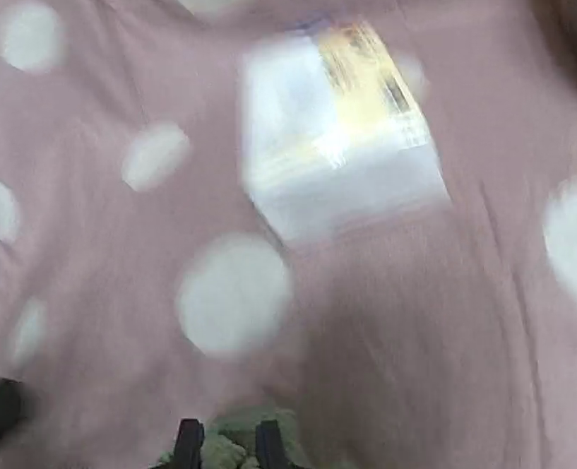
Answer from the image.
distance pixel (501, 256) to pixel (453, 335) (centimeters): 4.5
pixel (337, 31)–pixel (554, 54) distance (centimeters): 15.3
farther one between pixel (331, 313) and pixel (453, 335): pixel (331, 313)
est. distance pixel (59, 75) to pixel (465, 12) (centimeters): 36.2
front-most of pixel (337, 31), pixel (59, 75): pixel (337, 31)
pixel (501, 256) depth from viewpoint (centimeters): 18.2
